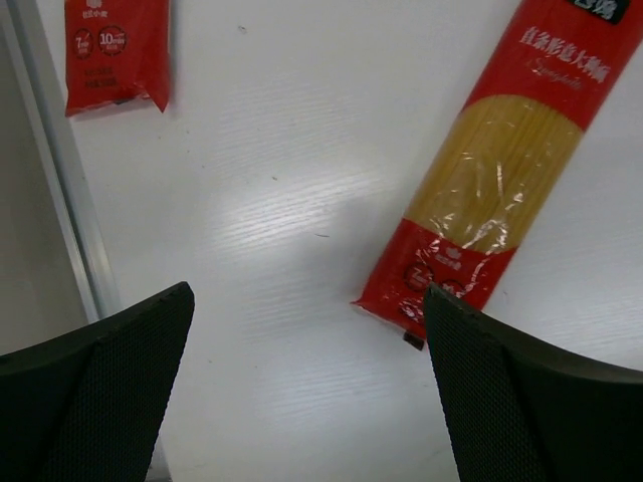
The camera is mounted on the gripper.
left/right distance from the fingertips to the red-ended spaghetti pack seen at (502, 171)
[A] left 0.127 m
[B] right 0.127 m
B

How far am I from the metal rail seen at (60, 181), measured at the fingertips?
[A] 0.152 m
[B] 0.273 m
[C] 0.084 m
B

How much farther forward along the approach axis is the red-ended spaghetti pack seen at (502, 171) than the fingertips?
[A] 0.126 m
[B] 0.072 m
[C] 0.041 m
A

